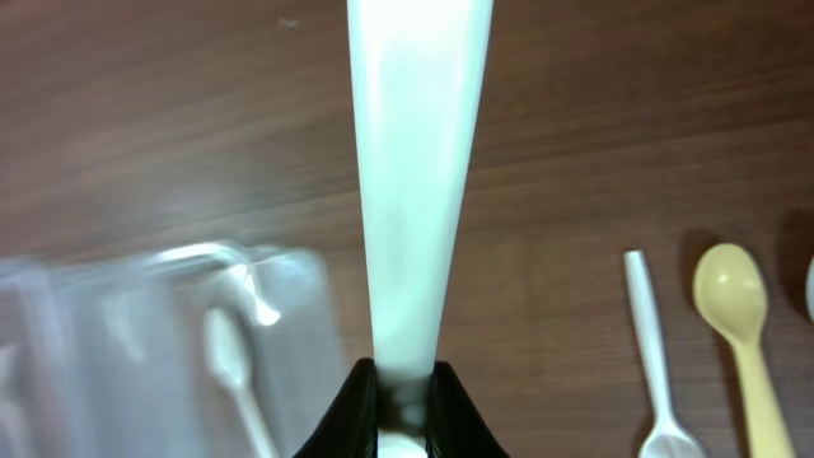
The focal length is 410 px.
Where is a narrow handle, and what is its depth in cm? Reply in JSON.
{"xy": [640, 288], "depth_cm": 24.5}
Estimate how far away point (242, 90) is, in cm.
30.5
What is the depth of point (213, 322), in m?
0.314
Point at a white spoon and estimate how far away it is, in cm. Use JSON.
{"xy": [227, 355], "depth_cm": 30.8}
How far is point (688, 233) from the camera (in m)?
0.240
